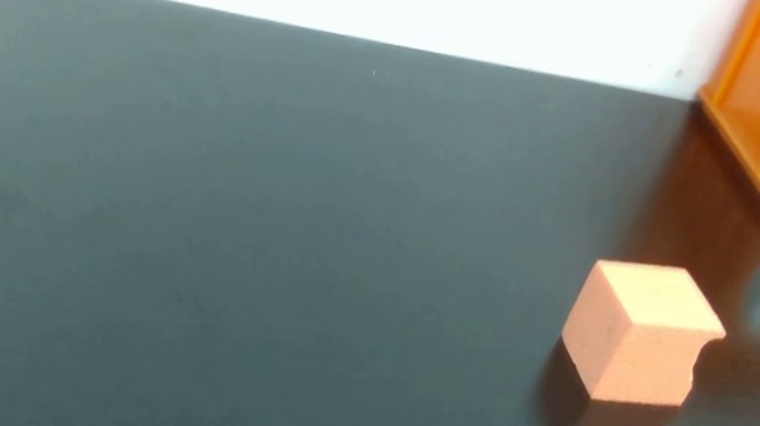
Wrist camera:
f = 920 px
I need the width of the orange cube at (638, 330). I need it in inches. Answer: It's about 2.1 inches across.
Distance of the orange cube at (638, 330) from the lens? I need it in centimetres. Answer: About 31.8 centimetres.
